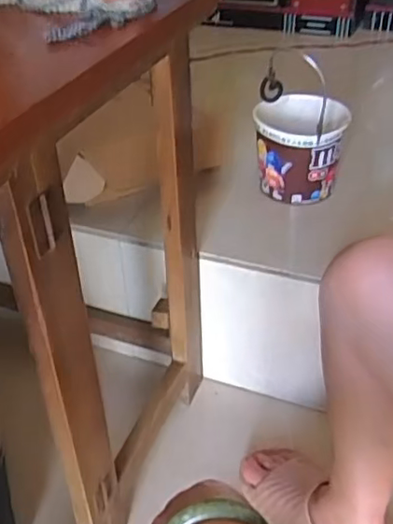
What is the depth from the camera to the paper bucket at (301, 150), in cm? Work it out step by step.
Edge pixels: (301, 93), (301, 204)
True size across the line of sight: about 17.4 cm
Size in the image = 204 - 93 = 111 px
Focal length: about 590 px
Distance from the camera = focal length * true size / size in the image = 590 * 17.4 / 111 = 92.5 cm
